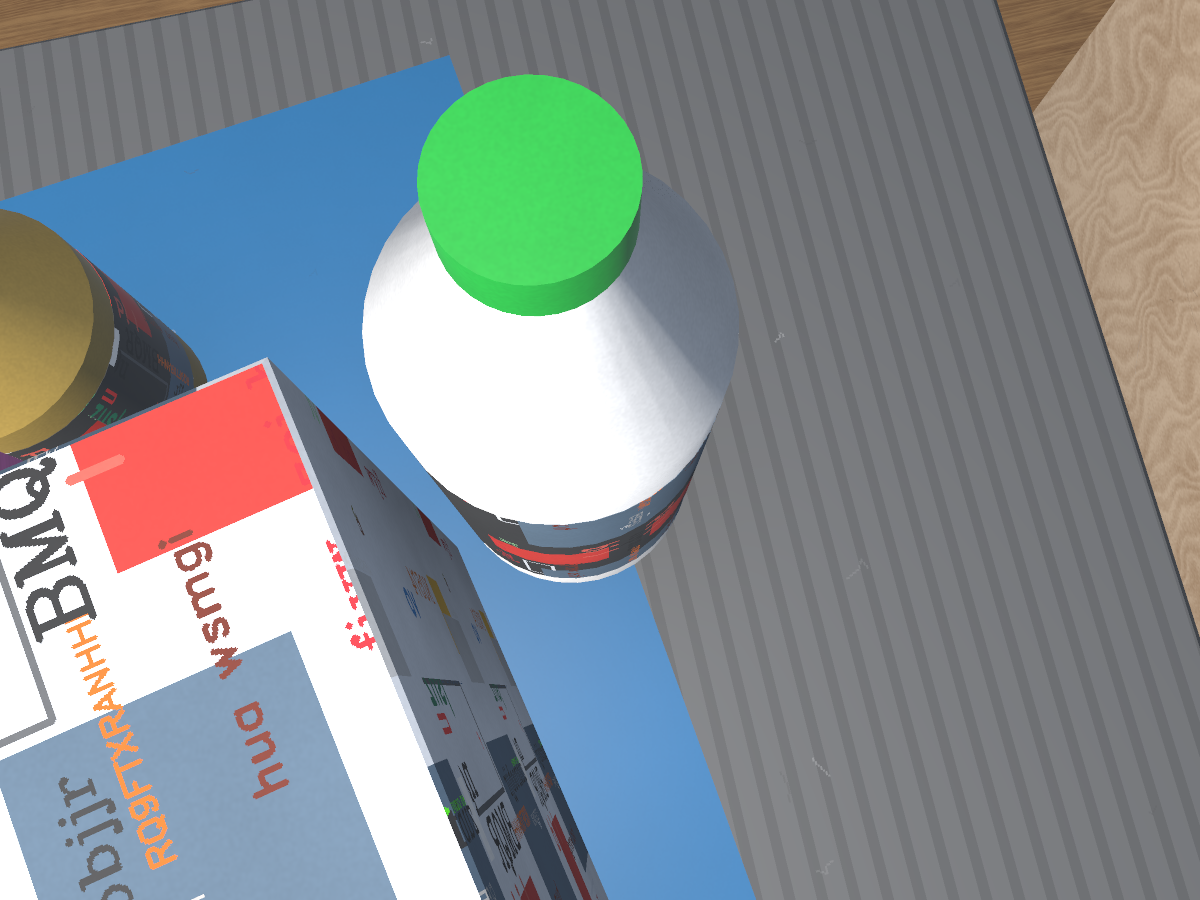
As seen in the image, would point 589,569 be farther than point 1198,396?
No

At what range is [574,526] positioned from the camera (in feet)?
0.780

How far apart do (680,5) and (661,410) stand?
236 mm

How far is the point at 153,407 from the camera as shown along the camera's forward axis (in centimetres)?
15.4

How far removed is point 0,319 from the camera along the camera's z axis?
0.264 meters

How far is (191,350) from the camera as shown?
1.207ft

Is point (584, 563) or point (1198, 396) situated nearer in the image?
point (584, 563)

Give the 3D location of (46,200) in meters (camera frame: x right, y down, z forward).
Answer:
(-0.176, -0.079, 0.380)

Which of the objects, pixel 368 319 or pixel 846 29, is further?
pixel 846 29

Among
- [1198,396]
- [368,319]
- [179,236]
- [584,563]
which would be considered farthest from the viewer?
[1198,396]

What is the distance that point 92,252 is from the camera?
1.237 feet

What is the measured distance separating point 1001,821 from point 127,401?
0.874 feet

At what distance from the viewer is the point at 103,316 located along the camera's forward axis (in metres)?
0.289

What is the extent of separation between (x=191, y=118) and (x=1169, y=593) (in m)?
0.336

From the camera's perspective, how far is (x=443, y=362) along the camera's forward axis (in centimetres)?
19.4

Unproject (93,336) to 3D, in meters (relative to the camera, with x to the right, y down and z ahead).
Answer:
(-0.120, -0.027, 0.283)

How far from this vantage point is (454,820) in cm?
14.4

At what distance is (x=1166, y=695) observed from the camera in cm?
34.9

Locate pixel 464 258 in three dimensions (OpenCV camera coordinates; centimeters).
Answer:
(-1.8, -2.5, 15.7)

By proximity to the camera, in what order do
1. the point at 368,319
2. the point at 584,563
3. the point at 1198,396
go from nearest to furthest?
the point at 368,319
the point at 584,563
the point at 1198,396

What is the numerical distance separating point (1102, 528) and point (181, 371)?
274mm

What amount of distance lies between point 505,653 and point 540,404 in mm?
174

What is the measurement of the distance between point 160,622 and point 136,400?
0.596 ft
